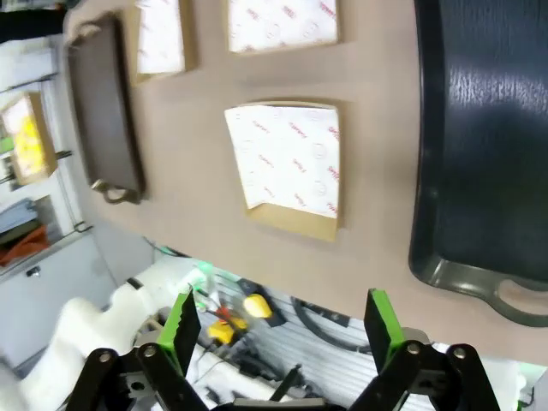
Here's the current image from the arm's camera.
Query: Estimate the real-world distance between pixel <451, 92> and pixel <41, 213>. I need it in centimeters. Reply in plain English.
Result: roughly 401.1 cm
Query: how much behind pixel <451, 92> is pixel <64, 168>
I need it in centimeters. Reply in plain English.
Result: Pixel <64, 168> sits 290.9 cm further back.
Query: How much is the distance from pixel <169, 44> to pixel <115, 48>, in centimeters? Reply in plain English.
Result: About 15.8 cm apart.
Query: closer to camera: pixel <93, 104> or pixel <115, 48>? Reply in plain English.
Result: The nearer one is pixel <115, 48>.
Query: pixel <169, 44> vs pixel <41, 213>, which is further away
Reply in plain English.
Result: I think pixel <41, 213>.
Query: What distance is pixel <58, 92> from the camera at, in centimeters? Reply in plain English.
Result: 255.6 cm or so.
